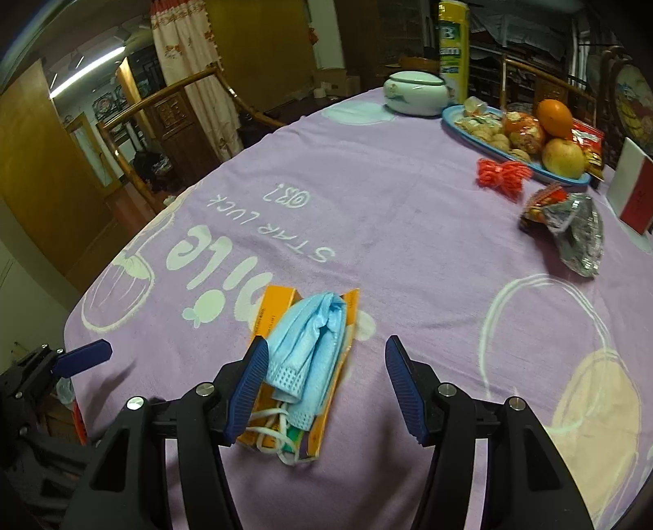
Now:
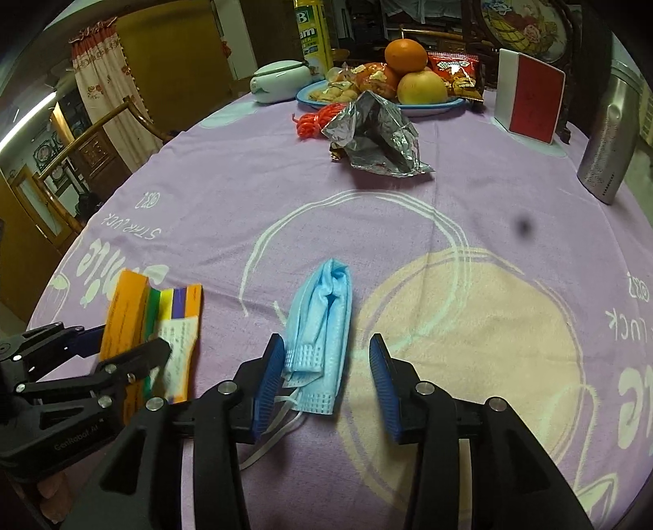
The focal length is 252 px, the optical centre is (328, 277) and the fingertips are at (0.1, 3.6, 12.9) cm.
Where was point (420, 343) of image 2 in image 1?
[585, 422]
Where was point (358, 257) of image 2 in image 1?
[559, 349]
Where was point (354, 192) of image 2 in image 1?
[548, 277]
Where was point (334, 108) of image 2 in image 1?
[521, 169]
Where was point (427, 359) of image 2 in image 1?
[586, 433]
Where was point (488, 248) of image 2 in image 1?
[617, 351]
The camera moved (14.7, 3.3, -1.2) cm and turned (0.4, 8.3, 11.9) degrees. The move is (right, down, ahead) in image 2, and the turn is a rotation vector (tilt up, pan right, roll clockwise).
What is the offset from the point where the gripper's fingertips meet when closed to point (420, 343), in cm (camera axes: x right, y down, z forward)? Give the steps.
Match in image 1: (585, 422)
Lens distortion: too large to triangulate
Depth ≈ 12.2 cm
Right of the camera ≈ 4.8 cm
Down from the camera ≈ 3.5 cm
Offset = (right, down, depth) − fingertips = (4.8, 3.5, 12.2) − (0.1, 3.6, 12.9) = (4.7, -0.1, -0.7) cm
If I closed now, would that point be between the fingertips? maybe
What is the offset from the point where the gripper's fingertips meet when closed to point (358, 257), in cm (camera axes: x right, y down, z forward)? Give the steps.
Match in image 1: (559, 349)
Lens distortion: too large to triangulate
Depth ≈ 16.1 cm
Right of the camera = (x − centre x) × depth / focal length = (358 − 328) × 16.1 / 252 = 1.9 cm
Down from the camera = (y − centre y) × depth / focal length = (257 − 277) × 16.1 / 252 = -1.3 cm
Offset = (right, down, depth) − fingertips = (1.9, -1.3, 16.1) − (0.1, 3.6, 12.9) = (1.8, -4.9, 3.2) cm
If I closed now, would that point be between the fingertips? no
